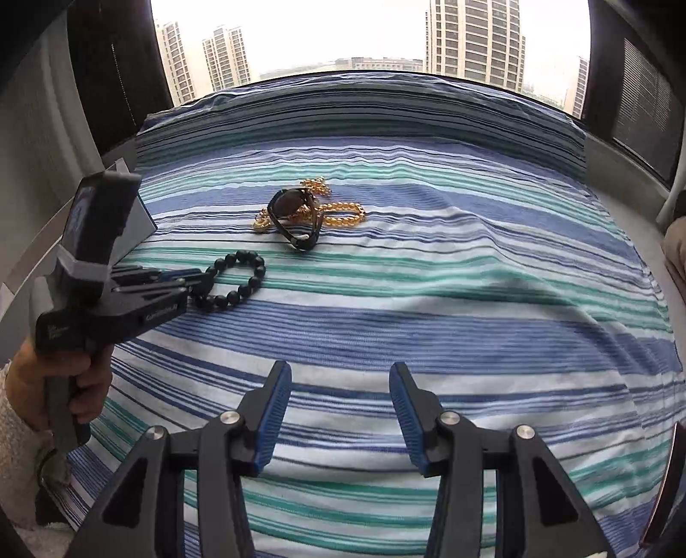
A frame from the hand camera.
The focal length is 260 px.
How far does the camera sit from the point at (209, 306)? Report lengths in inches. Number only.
8.7
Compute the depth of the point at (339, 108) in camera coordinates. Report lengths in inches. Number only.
17.0
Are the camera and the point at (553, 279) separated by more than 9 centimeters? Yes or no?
Yes
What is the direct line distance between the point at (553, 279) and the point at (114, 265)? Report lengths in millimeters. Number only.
573
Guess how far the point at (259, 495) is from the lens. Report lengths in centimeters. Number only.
12.7
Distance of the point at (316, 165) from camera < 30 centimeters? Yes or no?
No
